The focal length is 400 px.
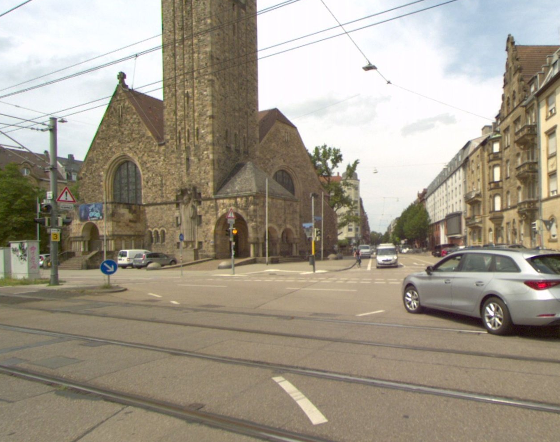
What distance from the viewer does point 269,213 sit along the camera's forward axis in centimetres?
3768

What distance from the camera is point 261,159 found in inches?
2051

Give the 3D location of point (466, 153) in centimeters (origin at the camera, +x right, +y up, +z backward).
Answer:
(3188, 1165, -6445)

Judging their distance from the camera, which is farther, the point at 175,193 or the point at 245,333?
the point at 175,193

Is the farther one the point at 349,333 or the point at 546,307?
the point at 349,333

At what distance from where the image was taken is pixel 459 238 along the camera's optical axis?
227 ft

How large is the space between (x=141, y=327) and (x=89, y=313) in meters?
3.29

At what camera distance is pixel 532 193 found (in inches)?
1404

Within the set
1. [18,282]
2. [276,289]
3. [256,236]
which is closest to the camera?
[276,289]

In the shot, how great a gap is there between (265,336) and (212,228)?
120ft

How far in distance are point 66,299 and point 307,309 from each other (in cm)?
935

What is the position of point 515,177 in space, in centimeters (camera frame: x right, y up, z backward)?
(2552, 489, -3968)

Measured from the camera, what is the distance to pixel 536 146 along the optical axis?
114 ft

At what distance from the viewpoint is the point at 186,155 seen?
152 feet

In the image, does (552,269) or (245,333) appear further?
(245,333)

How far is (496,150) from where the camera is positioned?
147ft

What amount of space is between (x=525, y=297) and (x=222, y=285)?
15.9 meters

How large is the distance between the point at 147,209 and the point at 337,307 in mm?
41921

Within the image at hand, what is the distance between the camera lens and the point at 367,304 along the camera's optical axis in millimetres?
11138

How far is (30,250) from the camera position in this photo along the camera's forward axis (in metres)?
24.4

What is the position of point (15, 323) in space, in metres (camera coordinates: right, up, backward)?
(-5.88, -2.45, -11.03)

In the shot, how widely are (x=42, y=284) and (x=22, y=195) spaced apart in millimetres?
37030

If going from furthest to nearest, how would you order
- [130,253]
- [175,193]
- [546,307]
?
[175,193] > [130,253] > [546,307]
